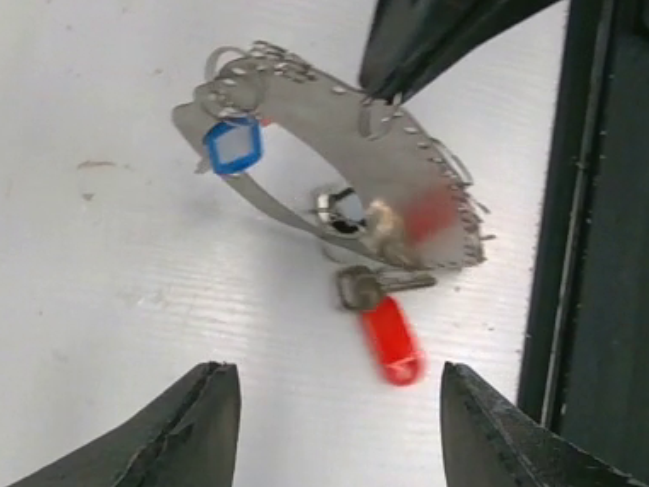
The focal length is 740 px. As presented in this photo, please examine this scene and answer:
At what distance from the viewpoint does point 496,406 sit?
112 mm

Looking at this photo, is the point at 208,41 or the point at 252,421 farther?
the point at 208,41

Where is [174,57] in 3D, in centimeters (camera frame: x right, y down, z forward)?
(-7.6, -9.4, 38.3)

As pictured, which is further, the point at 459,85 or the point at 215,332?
the point at 459,85

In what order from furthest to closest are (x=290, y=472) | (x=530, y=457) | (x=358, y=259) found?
(x=358, y=259)
(x=290, y=472)
(x=530, y=457)

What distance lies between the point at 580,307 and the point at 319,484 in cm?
17.1

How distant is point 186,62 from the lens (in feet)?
1.26

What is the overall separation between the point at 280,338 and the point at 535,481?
0.29 m

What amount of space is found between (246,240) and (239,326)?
43 mm

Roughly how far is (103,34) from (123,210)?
0.295 ft

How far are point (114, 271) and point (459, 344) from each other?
177mm

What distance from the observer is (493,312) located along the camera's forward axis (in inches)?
15.34

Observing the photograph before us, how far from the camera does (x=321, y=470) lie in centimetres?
36.0

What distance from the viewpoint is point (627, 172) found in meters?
0.42

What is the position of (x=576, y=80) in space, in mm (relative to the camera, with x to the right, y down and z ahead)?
(146, -93, 428)

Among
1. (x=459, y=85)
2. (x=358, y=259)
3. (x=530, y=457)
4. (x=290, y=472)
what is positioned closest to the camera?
(x=530, y=457)

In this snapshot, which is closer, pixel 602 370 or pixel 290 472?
pixel 290 472

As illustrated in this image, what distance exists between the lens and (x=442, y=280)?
1.272 ft

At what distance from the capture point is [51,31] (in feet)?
1.23

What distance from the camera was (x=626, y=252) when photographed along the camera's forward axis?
41.1 cm

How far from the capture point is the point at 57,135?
0.37m

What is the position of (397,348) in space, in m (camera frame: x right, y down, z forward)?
(0.037, 0.053, 0.370)

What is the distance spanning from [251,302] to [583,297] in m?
0.18
